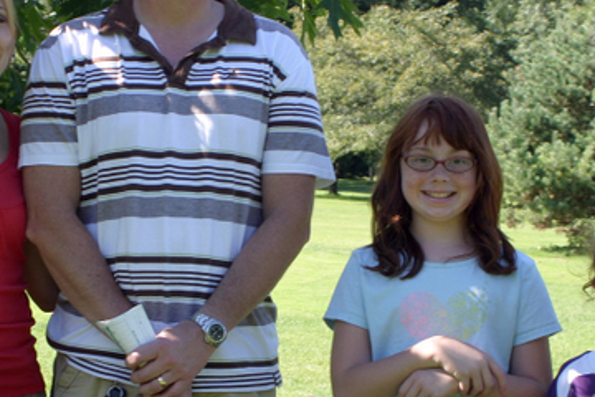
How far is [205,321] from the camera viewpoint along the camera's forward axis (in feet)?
9.06

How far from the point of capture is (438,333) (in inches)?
119

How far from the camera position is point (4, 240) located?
9.35 feet

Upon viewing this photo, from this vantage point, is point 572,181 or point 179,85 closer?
point 179,85

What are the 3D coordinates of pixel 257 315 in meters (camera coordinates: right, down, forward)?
(-0.10, 0.30, 2.97)

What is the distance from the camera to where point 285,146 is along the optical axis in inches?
118

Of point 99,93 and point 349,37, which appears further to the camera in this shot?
point 349,37

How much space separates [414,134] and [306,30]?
2.77 ft

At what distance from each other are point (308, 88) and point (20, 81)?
3.28 ft

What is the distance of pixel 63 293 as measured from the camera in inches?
113

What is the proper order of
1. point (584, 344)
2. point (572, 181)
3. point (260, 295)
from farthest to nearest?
1. point (572, 181)
2. point (584, 344)
3. point (260, 295)

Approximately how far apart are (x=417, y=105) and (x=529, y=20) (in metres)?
39.8

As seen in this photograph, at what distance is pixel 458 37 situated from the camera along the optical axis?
41.8 metres

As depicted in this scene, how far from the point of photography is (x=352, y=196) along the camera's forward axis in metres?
48.1

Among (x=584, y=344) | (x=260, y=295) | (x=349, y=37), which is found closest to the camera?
(x=260, y=295)

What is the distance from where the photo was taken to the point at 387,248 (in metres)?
3.16

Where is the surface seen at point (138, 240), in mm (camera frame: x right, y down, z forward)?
(-396, 104, 2864)

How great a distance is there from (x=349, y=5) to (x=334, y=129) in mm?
37387

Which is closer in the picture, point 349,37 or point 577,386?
point 577,386

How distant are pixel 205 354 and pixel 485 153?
95cm

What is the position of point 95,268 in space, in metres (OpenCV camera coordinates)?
(-0.49, 0.17, 2.81)

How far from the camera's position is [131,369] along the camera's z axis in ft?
9.10

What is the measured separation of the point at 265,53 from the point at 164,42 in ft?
0.86
